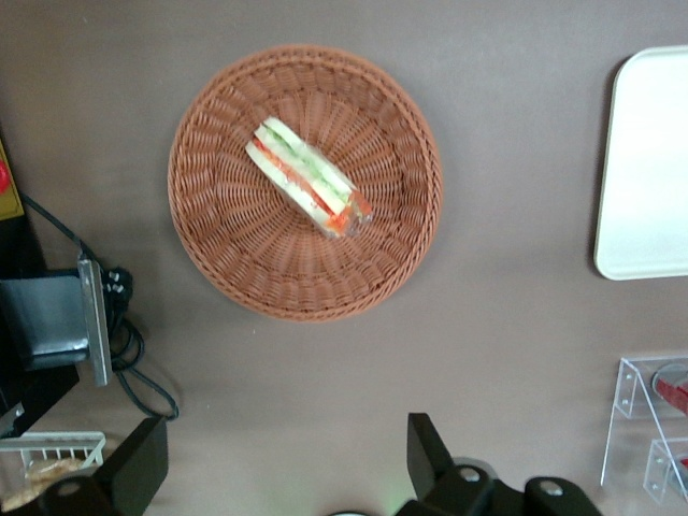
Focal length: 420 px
1. Can you measure the basket at x=216, y=247 to the sandwich at x=310, y=191?
(a) 1.9 in
(b) 4.2 in
(c) 6.2 in
(d) 2.9 in
c
2. Tell me if the sandwich at x=310, y=191 is farther away than the basket at x=216, y=247.
(a) No
(b) Yes
a
3. Could you tell me how far apart pixel x=561, y=213 and the tray at x=646, y=216 really are?
(a) 2.2 in
(b) 4.2 in
b
4. Which of the two, pixel x=581, y=312 or pixel x=332, y=216, is further from the camera?
(a) pixel x=581, y=312
(b) pixel x=332, y=216
a
